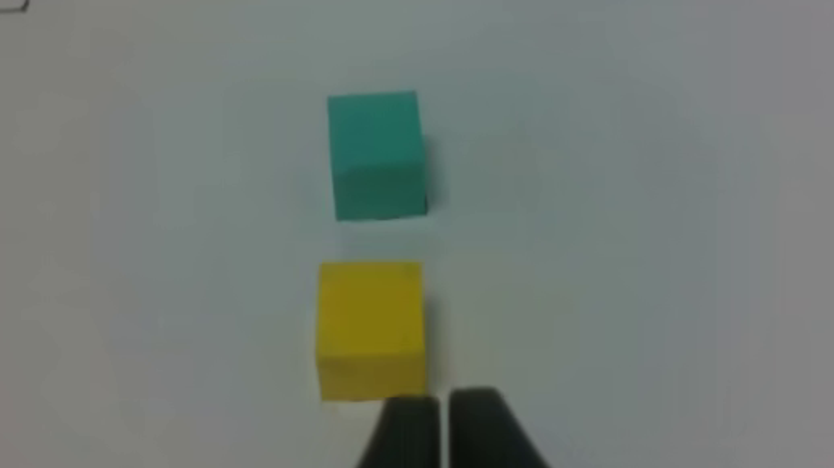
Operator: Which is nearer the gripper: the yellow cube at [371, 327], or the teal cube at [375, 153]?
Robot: the yellow cube
